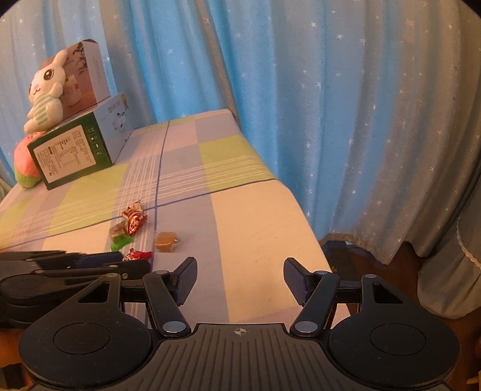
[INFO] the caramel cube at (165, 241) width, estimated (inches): 1.1
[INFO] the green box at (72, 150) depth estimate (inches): 14.3
